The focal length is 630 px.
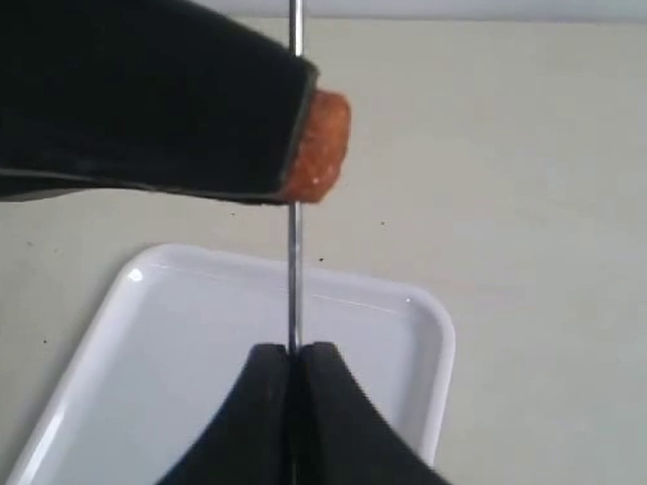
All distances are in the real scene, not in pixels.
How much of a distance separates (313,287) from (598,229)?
14.6 cm

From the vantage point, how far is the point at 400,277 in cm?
33.3

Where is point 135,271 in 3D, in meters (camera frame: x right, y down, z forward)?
(-0.110, 0.017, 0.363)

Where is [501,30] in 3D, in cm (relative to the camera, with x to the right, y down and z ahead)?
(11.5, -13.9, 41.5)

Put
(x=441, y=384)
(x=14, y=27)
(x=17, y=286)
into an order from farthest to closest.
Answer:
(x=17, y=286) → (x=441, y=384) → (x=14, y=27)

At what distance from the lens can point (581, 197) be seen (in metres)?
0.34

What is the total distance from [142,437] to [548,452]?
0.19 m

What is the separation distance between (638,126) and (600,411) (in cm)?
16.2

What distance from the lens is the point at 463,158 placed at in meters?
0.37

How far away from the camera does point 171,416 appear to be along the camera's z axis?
1.042 feet

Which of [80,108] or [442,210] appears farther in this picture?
[442,210]

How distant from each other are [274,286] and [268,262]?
0.045ft

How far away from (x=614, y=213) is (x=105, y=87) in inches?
12.29

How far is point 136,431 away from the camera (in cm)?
31.7

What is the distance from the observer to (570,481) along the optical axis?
0.27 meters

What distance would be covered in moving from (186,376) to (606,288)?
210mm

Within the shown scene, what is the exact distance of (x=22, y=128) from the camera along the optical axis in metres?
0.06

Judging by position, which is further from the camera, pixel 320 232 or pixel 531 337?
pixel 320 232

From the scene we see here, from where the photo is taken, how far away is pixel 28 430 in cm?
33.2

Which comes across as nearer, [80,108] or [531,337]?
[80,108]

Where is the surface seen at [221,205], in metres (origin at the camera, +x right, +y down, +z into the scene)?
(-0.063, -0.023, 0.385)

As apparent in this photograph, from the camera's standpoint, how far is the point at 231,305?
1.126ft

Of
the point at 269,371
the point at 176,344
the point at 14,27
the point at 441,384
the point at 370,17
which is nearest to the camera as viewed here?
the point at 14,27
